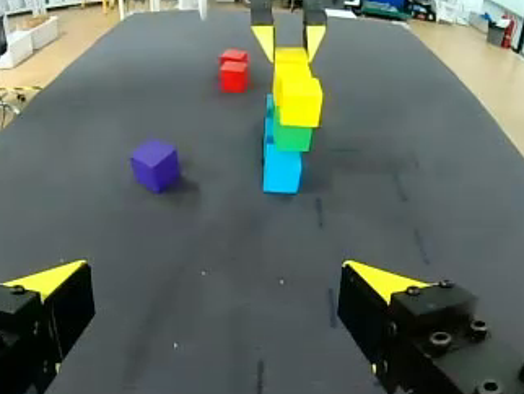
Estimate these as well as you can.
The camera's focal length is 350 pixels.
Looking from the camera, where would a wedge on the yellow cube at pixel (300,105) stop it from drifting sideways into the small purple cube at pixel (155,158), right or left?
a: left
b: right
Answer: a
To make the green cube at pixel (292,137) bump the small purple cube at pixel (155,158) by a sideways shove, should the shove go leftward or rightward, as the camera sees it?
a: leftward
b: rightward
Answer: a
